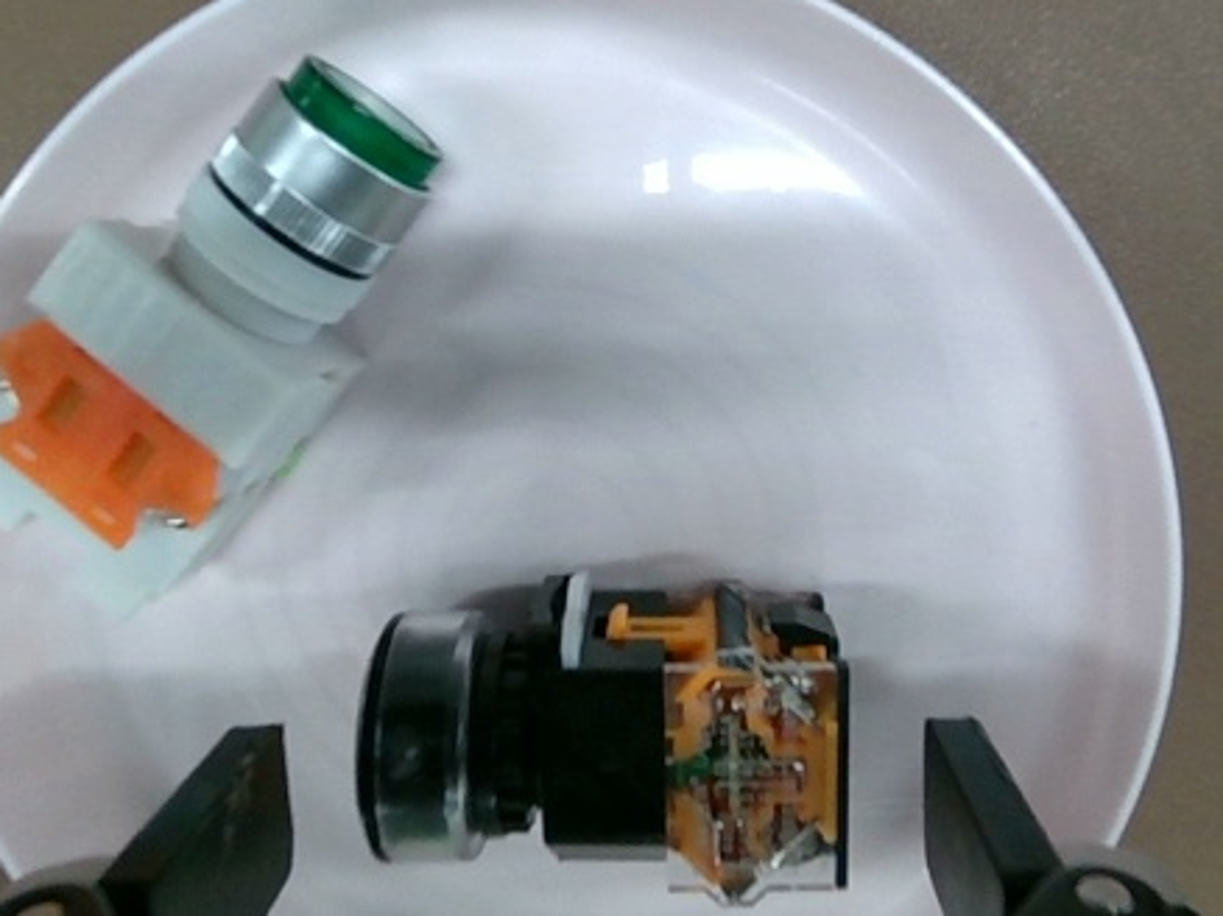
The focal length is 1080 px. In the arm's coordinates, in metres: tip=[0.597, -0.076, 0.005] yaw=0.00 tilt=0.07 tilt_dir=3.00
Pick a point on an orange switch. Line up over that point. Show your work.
Orange switch: at (607, 721)
Going straight down, the gripper lands at: (605, 741)
Offset right in the picture ~ 0.002 m
Offset up in the picture ~ 0.010 m
Picture right, in the arm's axes = (cos(yaw), sin(yaw)) = (cos(0.00), sin(0.00)) = (1.000, 0.000)
Picture up, in the arm's axes = (-sin(yaw), cos(yaw)) = (0.000, 1.000)
Move = offset right * picture right + offset up * picture up = 0.002 * (1.000, 0.000) + 0.010 * (0.000, 1.000) = (0.002, 0.010) m
Goal = tip + move = (0.597, -0.076) + (0.002, 0.010) = (0.599, -0.066) m
Length of the move = sqrt(0.002**2 + 0.010**2) = 0.010 m
Lined up before moving (within 0.02 m)? 0.010 < 0.02, so yes
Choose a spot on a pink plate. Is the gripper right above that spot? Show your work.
Pink plate: at (897, 319)
Going straight down, the gripper lands at: (605, 741)
Offset right in the picture ~ 0.044 m
Offset up in the picture ~ 0.064 m
Picture right, in the arm's axes = (cos(yaw), sin(yaw)) = (cos(0.00), sin(0.00)) = (1.000, 0.000)
Picture up, in the arm's axes = (-sin(yaw), cos(yaw)) = (0.000, 1.000)
Move = offset right * picture right + offset up * picture up = 0.044 * (1.000, 0.000) + 0.064 * (0.000, 1.000) = (0.044, 0.064) m
Goal = tip + move = (0.597, -0.076) + (0.044, 0.064) = (0.641, -0.012) m
Length of the move = sqrt(0.044**2 + 0.064**2) = 0.078 m
Lined up (within 0.02 m)? 0.078 >= 0.02, so no
